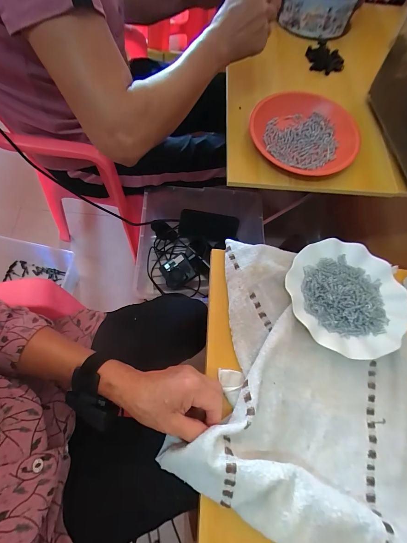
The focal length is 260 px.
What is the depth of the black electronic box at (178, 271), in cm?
68.1
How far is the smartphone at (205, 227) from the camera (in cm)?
74.7
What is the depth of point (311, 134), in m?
0.452
